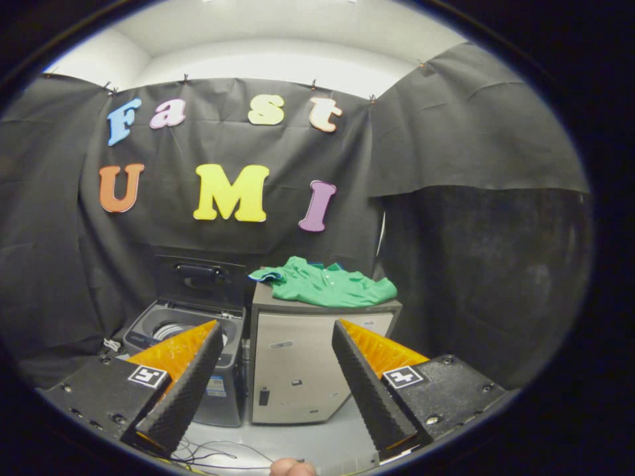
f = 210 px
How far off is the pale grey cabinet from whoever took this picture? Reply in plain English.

Measured from the camera, the pale grey cabinet is 497 millimetres away.

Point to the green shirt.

(325, 284)

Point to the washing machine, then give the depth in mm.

(227, 369), 469 millimetres

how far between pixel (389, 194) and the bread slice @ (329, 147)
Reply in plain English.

I don't see a bread slice.

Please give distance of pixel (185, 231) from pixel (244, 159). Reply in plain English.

The estimated distance from pixel (244, 159) to pixel (185, 231) is 502 millimetres.

